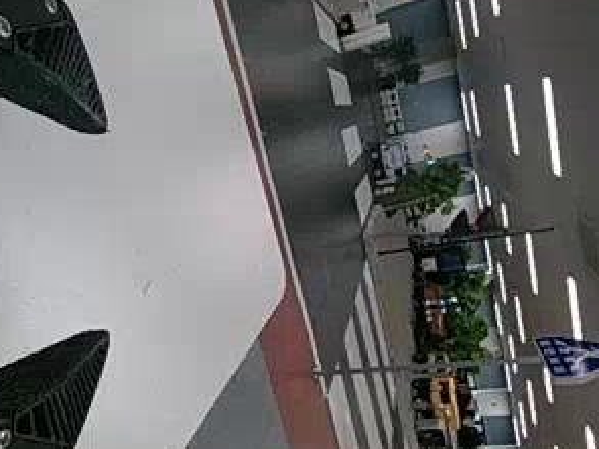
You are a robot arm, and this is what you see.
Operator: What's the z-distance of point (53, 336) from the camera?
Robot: 0.9 feet
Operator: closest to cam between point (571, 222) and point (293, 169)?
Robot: point (293, 169)
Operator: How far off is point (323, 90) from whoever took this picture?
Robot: 19.6 feet
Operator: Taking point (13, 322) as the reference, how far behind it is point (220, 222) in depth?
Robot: 0.9 feet
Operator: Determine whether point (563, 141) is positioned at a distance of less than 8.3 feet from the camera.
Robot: nope
